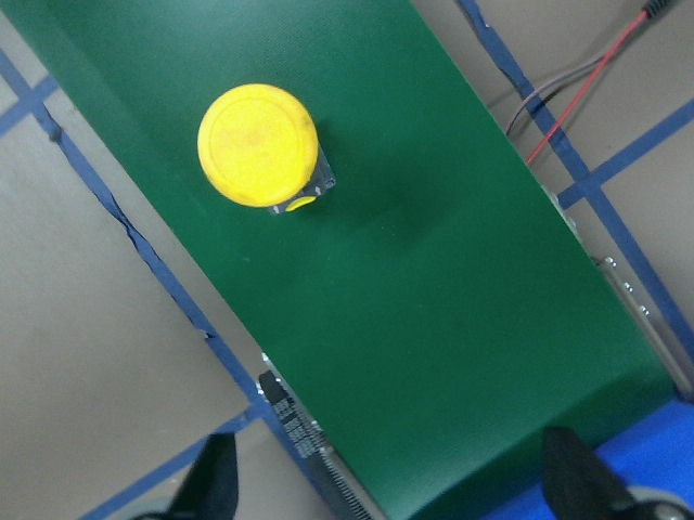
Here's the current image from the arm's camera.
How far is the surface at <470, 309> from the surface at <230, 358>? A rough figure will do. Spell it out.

One hundred sixty-two millimetres

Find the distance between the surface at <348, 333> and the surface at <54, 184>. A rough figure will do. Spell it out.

Two hundred twelve millimetres

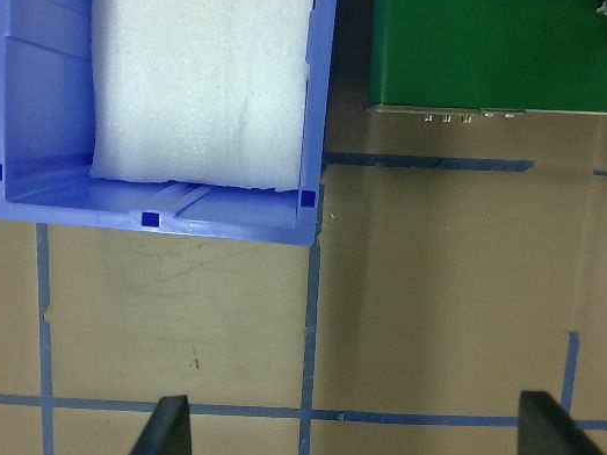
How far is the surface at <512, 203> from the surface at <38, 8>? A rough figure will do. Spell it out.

Three hundred ninety-one millimetres

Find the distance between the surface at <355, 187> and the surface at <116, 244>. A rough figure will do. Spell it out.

Two hundred fifteen millimetres

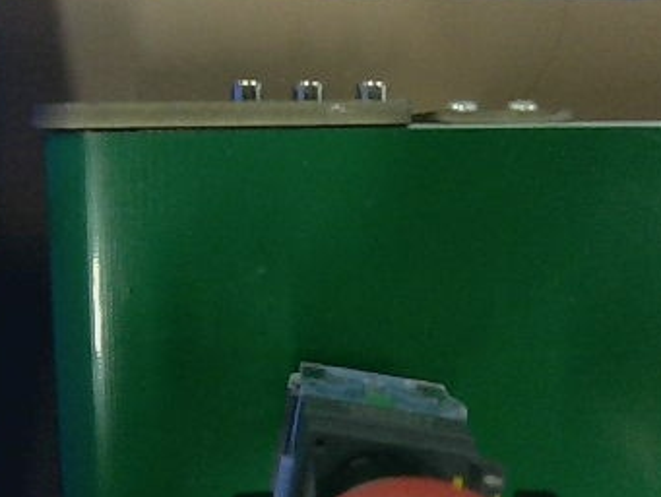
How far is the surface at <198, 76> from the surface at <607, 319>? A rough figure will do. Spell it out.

One hundred thirty-one millimetres

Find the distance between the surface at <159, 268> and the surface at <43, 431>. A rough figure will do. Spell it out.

Ninety-seven millimetres

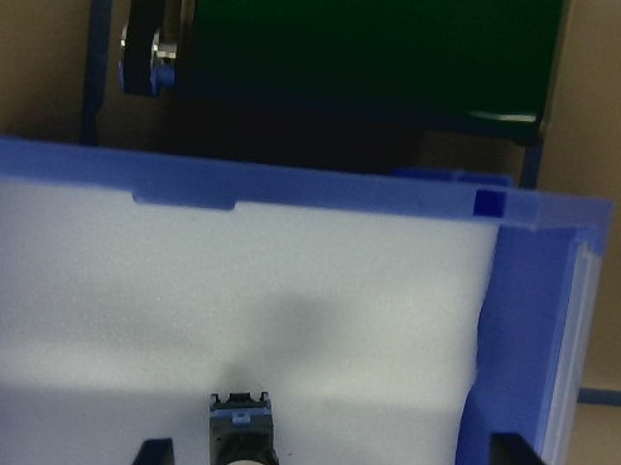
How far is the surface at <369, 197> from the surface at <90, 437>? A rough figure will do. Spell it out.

Two hundred five millimetres

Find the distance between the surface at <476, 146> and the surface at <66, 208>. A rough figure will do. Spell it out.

Two hundred sixteen millimetres

